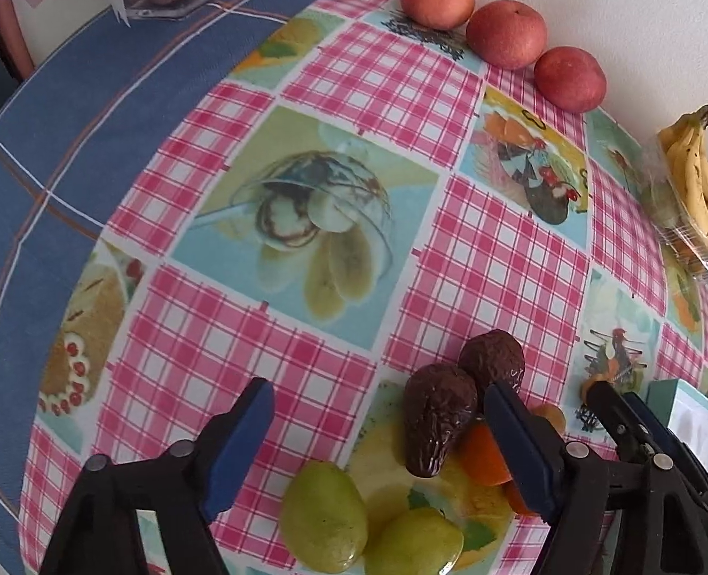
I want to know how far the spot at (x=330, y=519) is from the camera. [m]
around 0.10 metres

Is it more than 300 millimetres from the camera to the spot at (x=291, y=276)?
no

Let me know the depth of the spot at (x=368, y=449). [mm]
around 146 millimetres

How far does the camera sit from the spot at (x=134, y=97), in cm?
around 17 centimetres

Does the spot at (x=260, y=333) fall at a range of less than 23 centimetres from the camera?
yes

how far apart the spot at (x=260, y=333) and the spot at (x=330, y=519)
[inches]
around 3 inches

